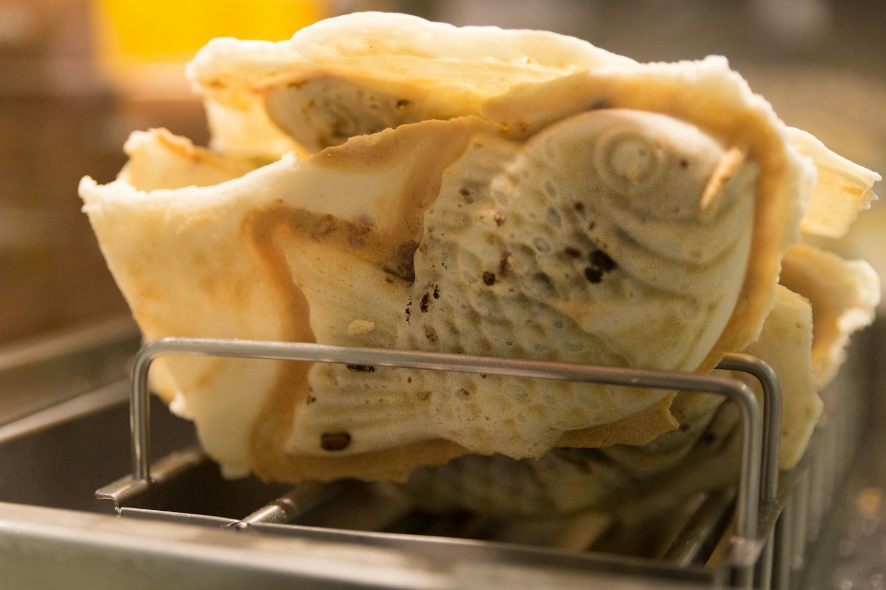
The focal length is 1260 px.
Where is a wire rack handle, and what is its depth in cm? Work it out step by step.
Location: (501, 369)
Edge pixels: (138, 360), (776, 422)
Span in pixels = √((776 - 138)² + (422 - 360)²) = 641 px
Physical span ≈ 13.7 cm
Distance from the camera = focal length · physical span / span in pixels = 1260 · 13.7 / 641 = 26.9 cm
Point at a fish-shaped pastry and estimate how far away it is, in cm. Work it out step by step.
Location: (453, 242)
Edge pixels: (118, 279), (857, 205)
Span in pixels = √((857 - 118)² + (279 - 205)²) = 743 px
Physical span ≈ 16.4 cm
Distance from the camera = focal length · physical span / span in pixels = 1260 · 16.4 / 743 = 27.8 cm
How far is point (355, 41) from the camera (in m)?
0.279
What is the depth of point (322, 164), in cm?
28.7
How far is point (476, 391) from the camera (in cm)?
27.8
